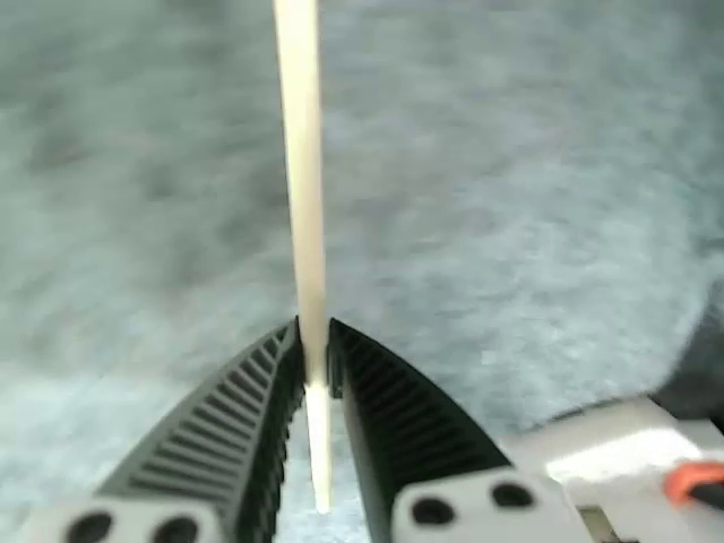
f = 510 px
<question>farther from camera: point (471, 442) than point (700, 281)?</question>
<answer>No.</answer>
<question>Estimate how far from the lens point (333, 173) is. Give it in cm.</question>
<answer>Approximately 11.9 cm.</answer>
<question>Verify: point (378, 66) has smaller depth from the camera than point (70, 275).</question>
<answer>Yes.</answer>
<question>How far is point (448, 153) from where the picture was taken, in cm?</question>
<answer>Approximately 11.9 cm.</answer>
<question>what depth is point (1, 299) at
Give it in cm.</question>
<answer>Approximately 13.0 cm.</answer>
